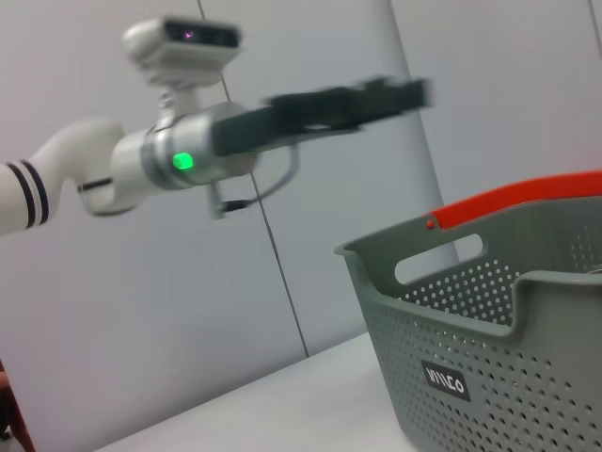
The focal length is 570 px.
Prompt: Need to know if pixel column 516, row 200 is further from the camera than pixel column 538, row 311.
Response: yes

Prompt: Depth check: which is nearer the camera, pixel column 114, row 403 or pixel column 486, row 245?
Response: pixel column 486, row 245

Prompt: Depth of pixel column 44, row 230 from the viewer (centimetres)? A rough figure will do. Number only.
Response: 75

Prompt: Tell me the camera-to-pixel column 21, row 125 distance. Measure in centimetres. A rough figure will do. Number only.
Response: 74

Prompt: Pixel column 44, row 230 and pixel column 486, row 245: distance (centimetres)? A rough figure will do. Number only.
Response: 56

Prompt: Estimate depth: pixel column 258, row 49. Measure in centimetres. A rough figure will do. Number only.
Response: 83

